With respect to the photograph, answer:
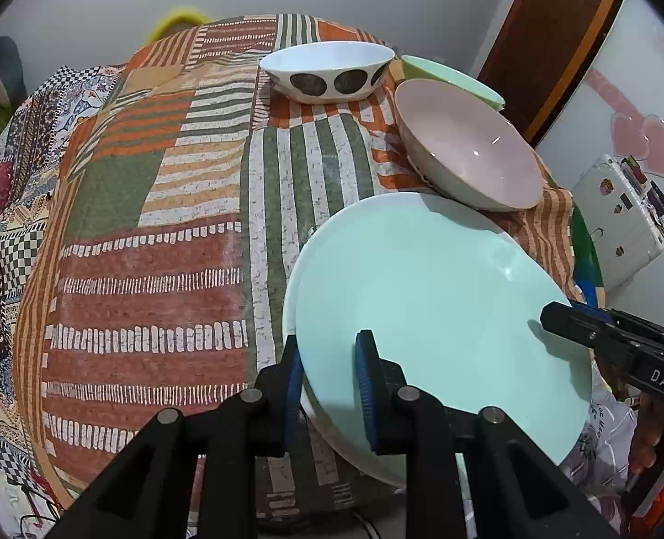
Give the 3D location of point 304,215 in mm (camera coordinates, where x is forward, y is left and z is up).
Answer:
(190, 19, 37)

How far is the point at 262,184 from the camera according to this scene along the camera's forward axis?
0.200 m

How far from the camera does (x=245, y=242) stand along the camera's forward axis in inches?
7.22

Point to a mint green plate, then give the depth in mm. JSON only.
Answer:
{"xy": [441, 303], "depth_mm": 156}

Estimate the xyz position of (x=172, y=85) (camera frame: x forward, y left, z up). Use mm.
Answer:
(274, 217, 250)

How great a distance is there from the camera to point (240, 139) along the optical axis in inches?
9.27

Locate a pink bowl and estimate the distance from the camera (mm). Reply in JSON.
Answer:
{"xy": [468, 147], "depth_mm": 248}

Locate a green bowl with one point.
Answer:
[449,79]

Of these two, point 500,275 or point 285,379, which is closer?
point 285,379

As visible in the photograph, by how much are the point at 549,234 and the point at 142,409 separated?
15.50 inches

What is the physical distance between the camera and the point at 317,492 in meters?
0.114

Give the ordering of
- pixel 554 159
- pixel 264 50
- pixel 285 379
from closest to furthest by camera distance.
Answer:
pixel 285 379 → pixel 264 50 → pixel 554 159

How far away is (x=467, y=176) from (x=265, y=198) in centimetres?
19.0

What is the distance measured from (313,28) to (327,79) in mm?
522

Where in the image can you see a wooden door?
(550, 42)

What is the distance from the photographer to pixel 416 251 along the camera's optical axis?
16.9 centimetres

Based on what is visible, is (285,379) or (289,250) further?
(289,250)

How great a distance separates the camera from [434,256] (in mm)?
171

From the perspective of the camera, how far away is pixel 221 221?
0.186 meters

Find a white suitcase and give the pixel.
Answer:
[618, 221]

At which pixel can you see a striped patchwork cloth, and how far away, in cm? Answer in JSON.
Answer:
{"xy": [148, 248], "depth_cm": 17.3}

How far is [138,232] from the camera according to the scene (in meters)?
0.176

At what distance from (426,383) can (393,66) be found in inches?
16.79
